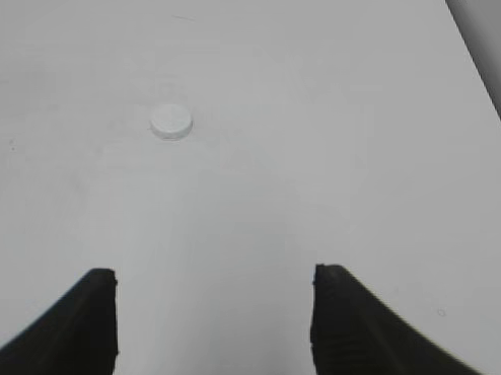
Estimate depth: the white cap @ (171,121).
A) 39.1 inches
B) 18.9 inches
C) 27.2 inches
B
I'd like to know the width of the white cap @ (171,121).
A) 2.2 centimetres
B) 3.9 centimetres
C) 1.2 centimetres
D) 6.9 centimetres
B
